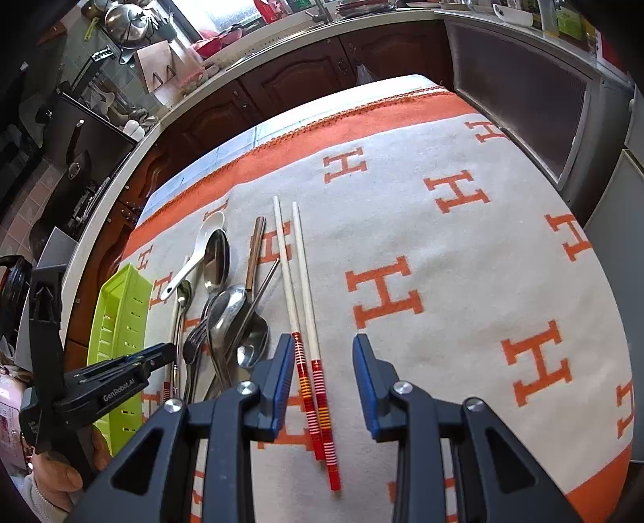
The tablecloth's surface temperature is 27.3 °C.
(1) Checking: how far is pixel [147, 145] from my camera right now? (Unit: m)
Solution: 0.589 meters.
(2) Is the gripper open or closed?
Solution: Open
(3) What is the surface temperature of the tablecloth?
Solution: The tablecloth's surface temperature is 27.3 °C.
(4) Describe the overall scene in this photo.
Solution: A gripper reaches over a round table in a kitchen, where spoons, other utensils and a pair of chopsticks lie beside a plastic basket. The table is covered with a pale cloth patterned with orange letter H shapes. Behind it are dark wooden cabinets under a curved pale countertop.
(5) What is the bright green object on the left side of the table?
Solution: It is a plastic basket with slotted sides.
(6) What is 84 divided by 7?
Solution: 84 divided by 7 is 12.
